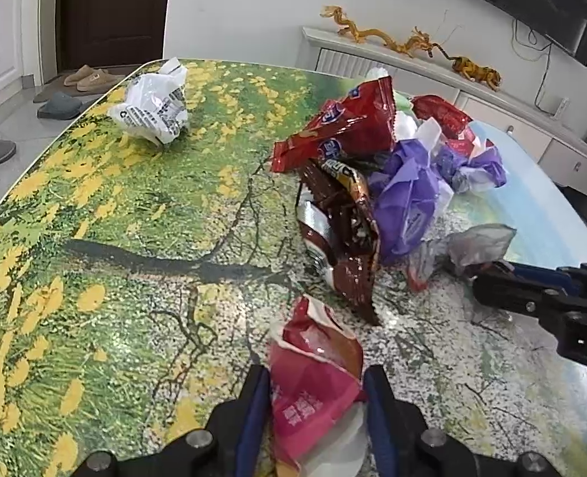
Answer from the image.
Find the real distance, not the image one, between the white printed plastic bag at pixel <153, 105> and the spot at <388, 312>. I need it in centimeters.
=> roughly 21.9 centimetres
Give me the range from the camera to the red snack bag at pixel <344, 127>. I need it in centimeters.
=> Somewhere near 22.1 centimetres.
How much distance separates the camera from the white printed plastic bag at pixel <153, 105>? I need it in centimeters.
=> The white printed plastic bag at pixel <153, 105> sits about 23.1 centimetres away.
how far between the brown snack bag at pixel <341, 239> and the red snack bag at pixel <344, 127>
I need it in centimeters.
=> Just about 9.1 centimetres.
